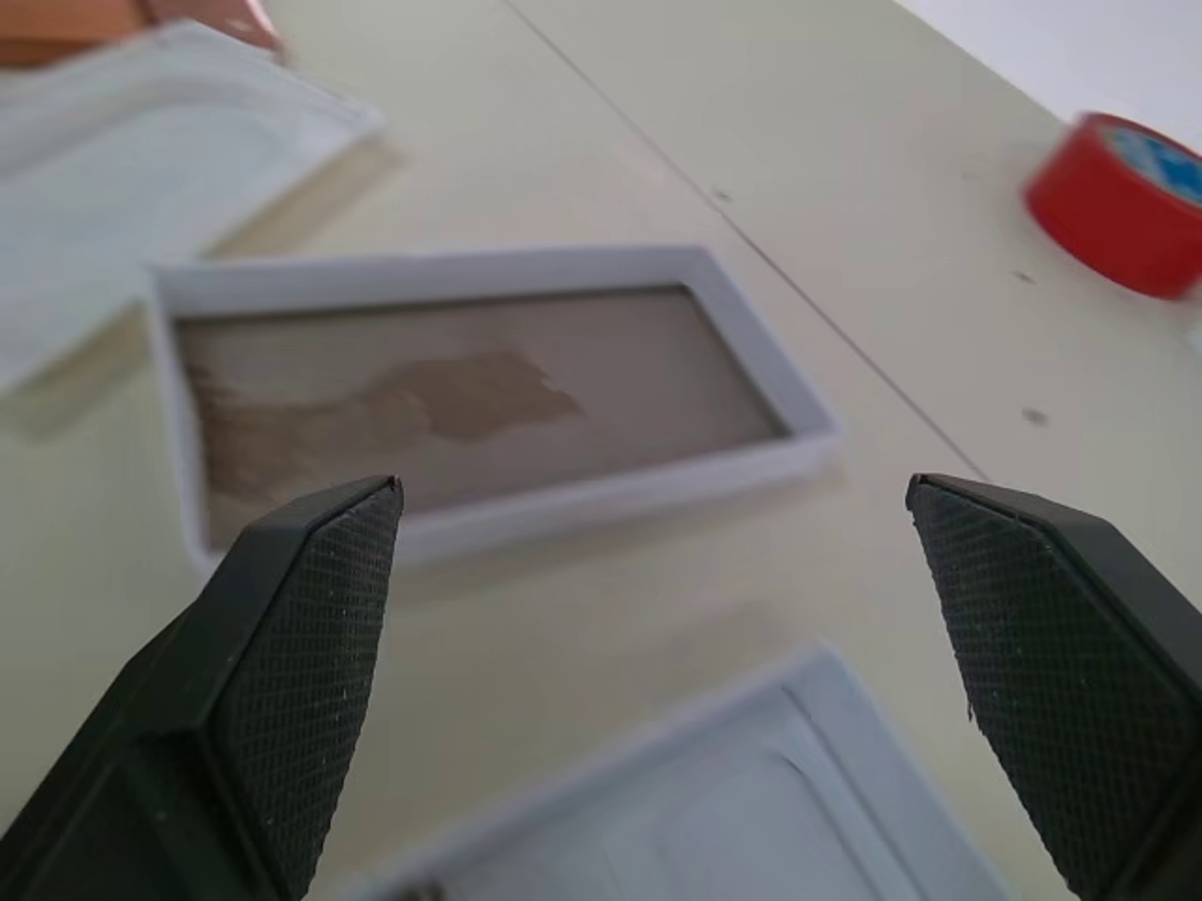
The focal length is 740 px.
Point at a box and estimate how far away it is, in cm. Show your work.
Position in the image: (553, 389)
Edges: (166, 418), (814, 388)
Apparent size = √((814 - 166)² + (418 - 388)²) = 649 px
True size ≈ 19.9 cm
Distance = focal length · true size / apparent size = 740 · 19.9 / 649 = 22.7 cm
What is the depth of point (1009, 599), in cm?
7.8
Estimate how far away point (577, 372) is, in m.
0.236
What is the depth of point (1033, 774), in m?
0.074
